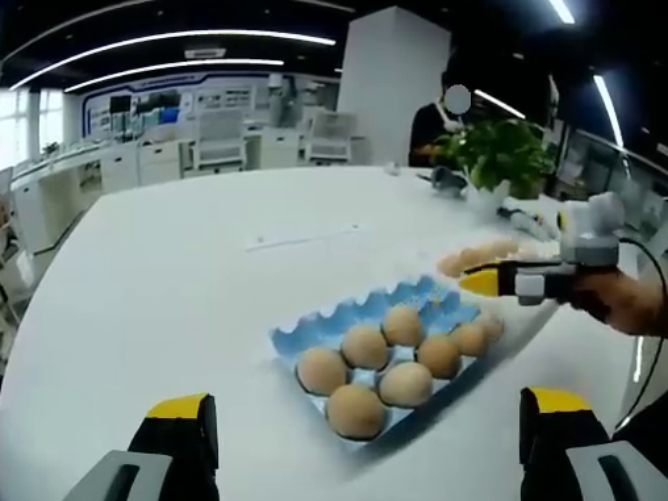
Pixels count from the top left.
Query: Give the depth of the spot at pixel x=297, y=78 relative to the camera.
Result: around 5.89 metres
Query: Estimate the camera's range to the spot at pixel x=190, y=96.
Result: around 5.49 metres
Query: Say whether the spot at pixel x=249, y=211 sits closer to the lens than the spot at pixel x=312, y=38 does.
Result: yes
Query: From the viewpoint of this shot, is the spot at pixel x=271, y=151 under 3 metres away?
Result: yes
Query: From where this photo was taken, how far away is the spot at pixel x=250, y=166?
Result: around 2.56 metres
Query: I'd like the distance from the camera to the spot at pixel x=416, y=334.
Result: around 0.25 metres
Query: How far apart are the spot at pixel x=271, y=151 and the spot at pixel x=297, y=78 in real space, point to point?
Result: around 4.74 metres
